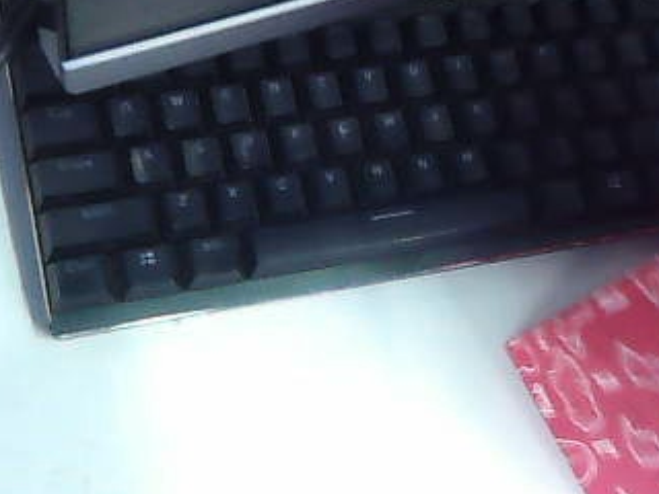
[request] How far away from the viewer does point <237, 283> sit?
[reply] 34.8 centimetres
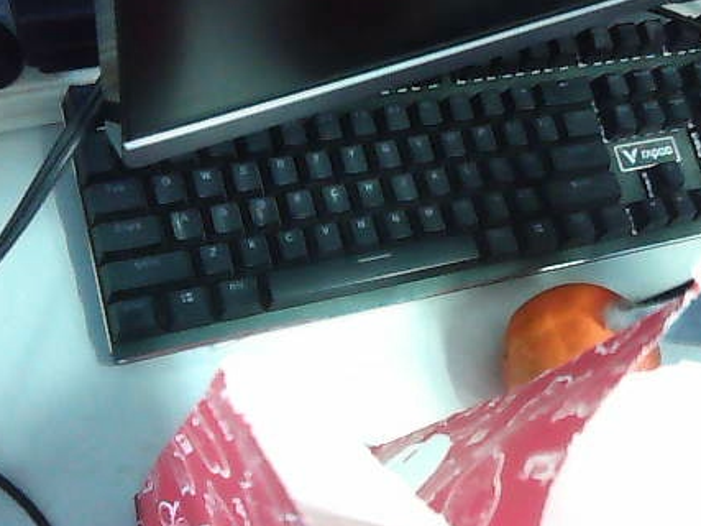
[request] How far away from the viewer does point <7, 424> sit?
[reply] 33.8 centimetres
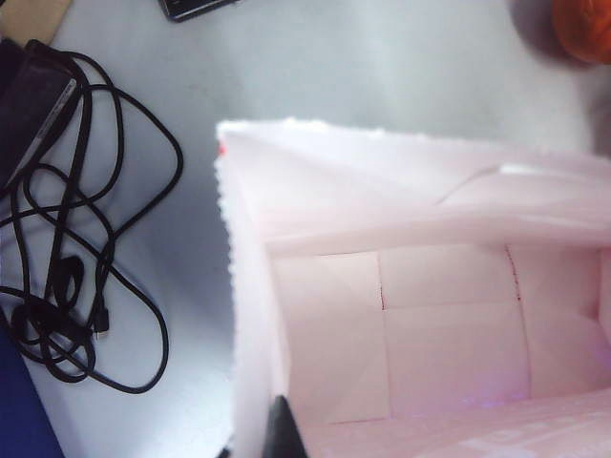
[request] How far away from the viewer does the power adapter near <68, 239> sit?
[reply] 35.5 centimetres
